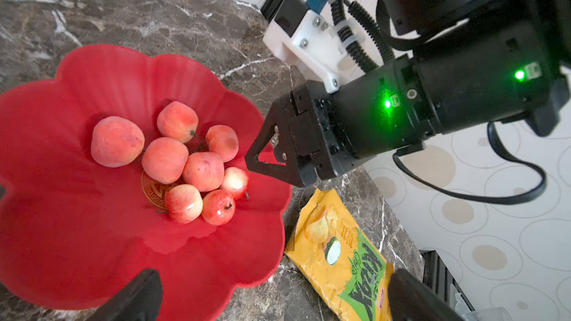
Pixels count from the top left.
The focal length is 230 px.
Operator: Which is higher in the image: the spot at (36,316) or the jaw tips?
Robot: the jaw tips
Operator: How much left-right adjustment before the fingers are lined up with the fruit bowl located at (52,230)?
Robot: left: 5.9 in
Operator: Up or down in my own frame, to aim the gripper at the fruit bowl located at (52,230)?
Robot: down
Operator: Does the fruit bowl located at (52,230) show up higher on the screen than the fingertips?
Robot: yes
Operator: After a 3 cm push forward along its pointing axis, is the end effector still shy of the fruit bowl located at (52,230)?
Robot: yes
